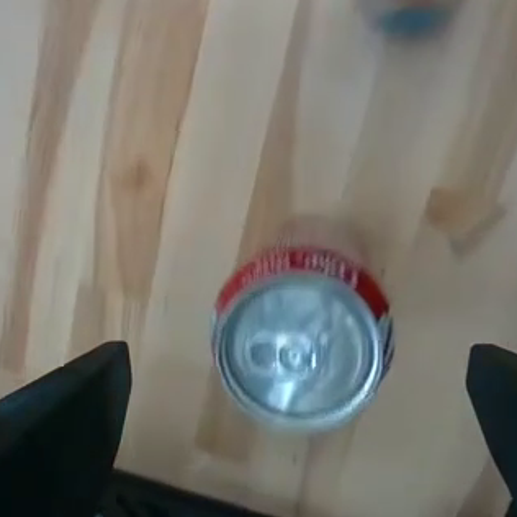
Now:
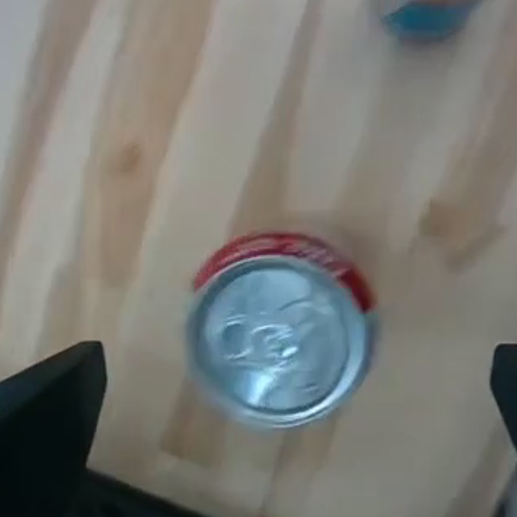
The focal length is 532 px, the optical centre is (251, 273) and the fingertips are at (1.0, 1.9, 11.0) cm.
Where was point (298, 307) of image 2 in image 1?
[316, 320]
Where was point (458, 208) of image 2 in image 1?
[460, 194]
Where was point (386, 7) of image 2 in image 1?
[375, 8]
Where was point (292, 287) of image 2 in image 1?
[309, 301]
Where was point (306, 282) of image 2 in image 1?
[323, 295]
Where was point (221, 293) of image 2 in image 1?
[245, 312]
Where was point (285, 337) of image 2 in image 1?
[306, 348]
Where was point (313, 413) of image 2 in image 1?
[338, 417]
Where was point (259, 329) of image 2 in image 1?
[282, 342]
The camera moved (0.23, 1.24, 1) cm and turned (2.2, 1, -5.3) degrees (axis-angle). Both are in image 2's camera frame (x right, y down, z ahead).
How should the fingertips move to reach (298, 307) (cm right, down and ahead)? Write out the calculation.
Same point in image 1: (316, 320)
Lens distortion: small
Corrected for the turn = (316, 320) rotated by (-2.2, -1, 5.3) degrees = (301, 346)
Disparity in y = 346 − 307 = 39 px
Pixels from centre = 346 − 273 = 73 px
Depth = (focal length × move down − pixels from centre × move ahead) ÷ disparity = (532 × 1.24 − 73 × 1) ÷ 39 = (659.68 − 73) ÷ 39 = 586.68 ÷ 39 = 15.0 cm
Right of the camera = (x − centre x) × depth ÷ focal length = (298 − 251) × 15.0 ÷ 532 = 1.3 cm
Down from the camera = (y − centre y) × depth ÷ focal length = (307 − 273) × 15.0 ÷ 532 = 1.0 cm
From the fingertips = (right, down, depth) − fingertips = (1.3, 1.0, 15.0) − (1.0, 1.9, 11.0) = (0.3, -0.9, 4.0) cm
Between the fingers? no
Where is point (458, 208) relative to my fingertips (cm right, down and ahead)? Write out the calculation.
Same point in image 1: (460, 194)
Lens distortion: small
Corrected for the turn = (460, 194) rotated by (-2.2, -1, 5.3) degrees = (454, 234)
Disparity in y = 234 − 208 = 26 px
Pixels from centre = 234 − 273 = -39 px
Depth = (focal length × move down − pixels from centre × move ahead) ÷ disparity = (532 × 1.24 − (-39) × 1) ÷ 26 = (659.68 − (-39)) ÷ 26 = 698.68 ÷ 26 = 26.9 cm
Right of the camera = (x − centre x) × depth ÷ focal length = (458 − 251) × 26.9 ÷ 532 = 10.5 cm
Down from the camera = (y − centre y) × depth ÷ focal length = (208 − 273) × 26.9 ÷ 532 = -3.3 cm
From the fingertips = (right, down, depth) − fingertips = (10.5, -3.3, 26.9) − (1.0, 1.9, 11.0) = (9.5, -5.2, 15.9) cm
Between the fingers? no
